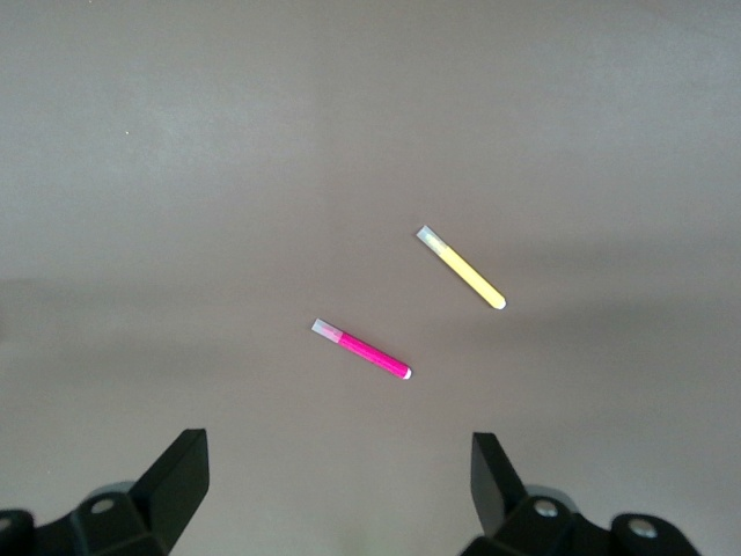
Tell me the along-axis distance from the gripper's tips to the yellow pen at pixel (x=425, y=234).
Approx. 357 millimetres.
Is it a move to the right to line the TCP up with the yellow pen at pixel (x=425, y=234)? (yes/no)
yes
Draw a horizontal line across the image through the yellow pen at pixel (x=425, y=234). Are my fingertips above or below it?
Below.
